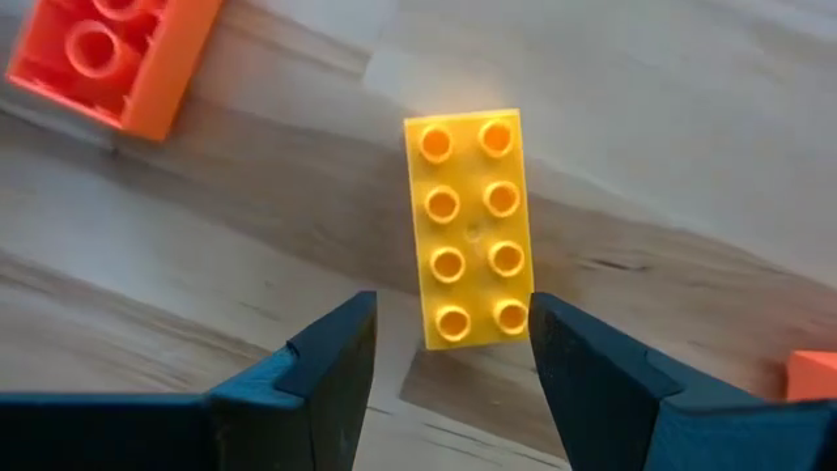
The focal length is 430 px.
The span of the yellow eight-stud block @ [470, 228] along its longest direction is 0.06 m.
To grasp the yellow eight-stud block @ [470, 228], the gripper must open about 0.03 m.
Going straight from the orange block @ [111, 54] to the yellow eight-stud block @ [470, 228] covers 0.11 m.
